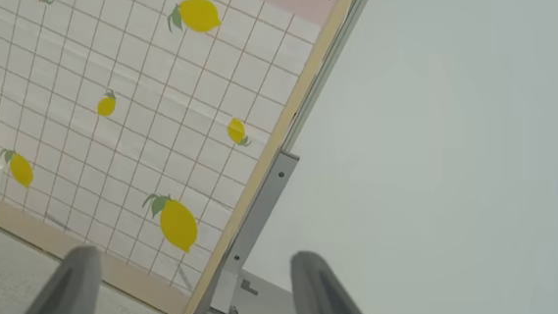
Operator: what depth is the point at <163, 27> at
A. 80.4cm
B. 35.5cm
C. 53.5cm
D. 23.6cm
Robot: A
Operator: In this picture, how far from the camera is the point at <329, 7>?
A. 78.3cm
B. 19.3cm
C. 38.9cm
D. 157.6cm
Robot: A
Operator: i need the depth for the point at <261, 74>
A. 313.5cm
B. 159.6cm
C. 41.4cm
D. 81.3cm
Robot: D
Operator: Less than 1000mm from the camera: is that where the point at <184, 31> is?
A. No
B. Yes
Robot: B
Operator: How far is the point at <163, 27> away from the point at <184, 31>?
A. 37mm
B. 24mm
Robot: A
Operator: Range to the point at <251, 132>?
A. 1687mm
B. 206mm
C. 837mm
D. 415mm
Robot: C
